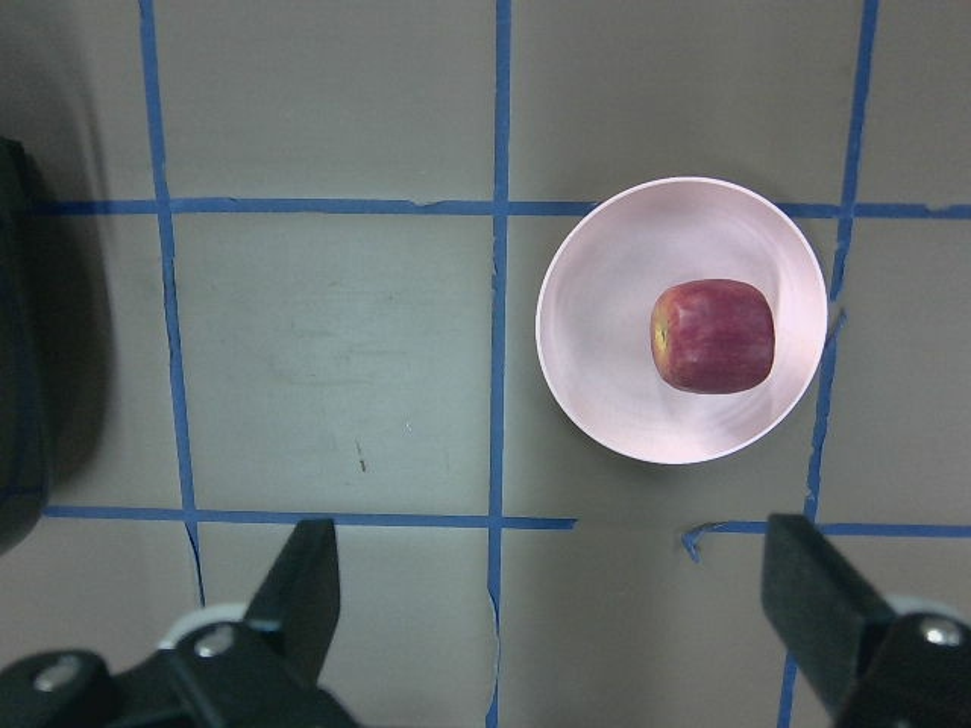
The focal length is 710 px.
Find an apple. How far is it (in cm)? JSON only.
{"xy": [713, 329], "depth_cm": 43.2}
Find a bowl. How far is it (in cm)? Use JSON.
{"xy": [662, 234], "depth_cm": 48.8}
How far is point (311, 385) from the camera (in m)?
0.52
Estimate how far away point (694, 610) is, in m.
0.56
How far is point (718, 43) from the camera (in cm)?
46.5
